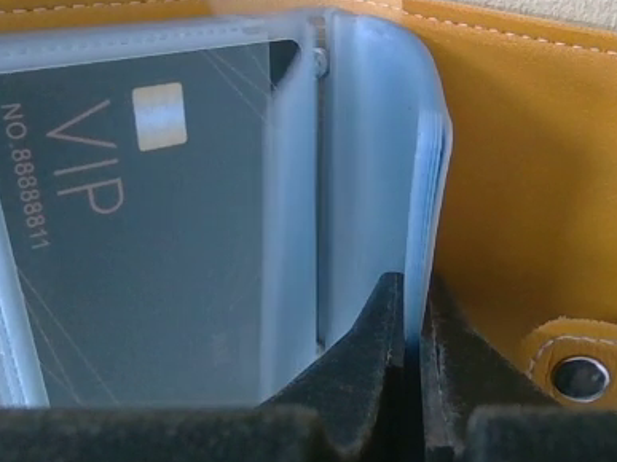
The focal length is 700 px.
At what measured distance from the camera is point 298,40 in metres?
0.13

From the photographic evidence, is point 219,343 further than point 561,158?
Yes

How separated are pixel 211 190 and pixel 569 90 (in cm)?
6.7

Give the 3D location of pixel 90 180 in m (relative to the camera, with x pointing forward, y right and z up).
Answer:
(0.118, -0.034, 0.008)

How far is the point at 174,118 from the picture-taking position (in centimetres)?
12.3

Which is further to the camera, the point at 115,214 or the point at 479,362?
the point at 115,214

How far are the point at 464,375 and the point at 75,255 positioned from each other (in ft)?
0.22

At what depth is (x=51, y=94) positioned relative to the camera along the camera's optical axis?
110mm

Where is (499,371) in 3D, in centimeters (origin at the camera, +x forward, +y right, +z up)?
(8.9, 2.5, -1.9)

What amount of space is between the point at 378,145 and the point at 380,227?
0.02 metres

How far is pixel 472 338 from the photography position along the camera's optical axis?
0.10 m

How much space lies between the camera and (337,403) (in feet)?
0.26

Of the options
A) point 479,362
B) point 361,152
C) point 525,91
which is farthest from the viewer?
point 361,152

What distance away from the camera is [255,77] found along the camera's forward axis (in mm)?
130

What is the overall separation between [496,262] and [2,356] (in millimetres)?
86

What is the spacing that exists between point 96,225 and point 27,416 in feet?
0.28

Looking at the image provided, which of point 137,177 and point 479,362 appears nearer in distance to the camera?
point 479,362

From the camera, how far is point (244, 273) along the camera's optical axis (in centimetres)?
14.2

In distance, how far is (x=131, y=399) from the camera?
0.14m

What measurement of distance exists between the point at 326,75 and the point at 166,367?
6.5 cm

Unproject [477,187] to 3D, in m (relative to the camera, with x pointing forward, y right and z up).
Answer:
(0.127, 0.032, 0.008)

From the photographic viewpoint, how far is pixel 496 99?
0.12 meters

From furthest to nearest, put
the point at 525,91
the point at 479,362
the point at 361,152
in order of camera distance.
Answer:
the point at 361,152, the point at 525,91, the point at 479,362
